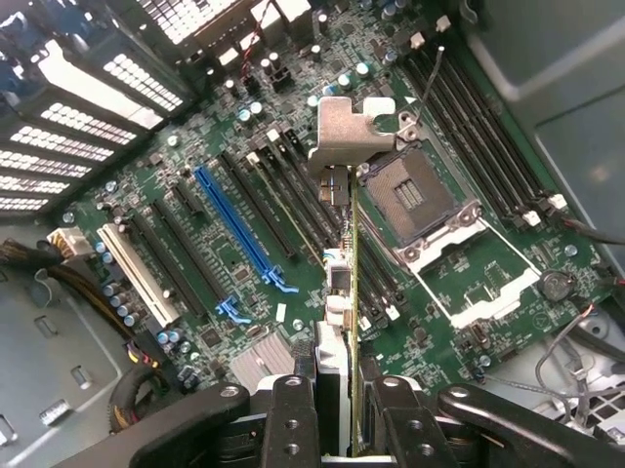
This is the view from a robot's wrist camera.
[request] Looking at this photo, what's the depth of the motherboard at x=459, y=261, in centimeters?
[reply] Around 28.0 cm.
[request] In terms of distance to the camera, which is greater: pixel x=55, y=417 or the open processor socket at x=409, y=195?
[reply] The open processor socket at x=409, y=195.
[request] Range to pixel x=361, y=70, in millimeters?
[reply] Around 267 mm.
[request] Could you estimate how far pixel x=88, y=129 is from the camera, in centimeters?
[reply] Around 22.7 cm.
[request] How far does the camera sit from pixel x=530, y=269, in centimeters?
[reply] Around 23.3 cm.
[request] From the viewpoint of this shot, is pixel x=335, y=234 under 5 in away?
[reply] No.
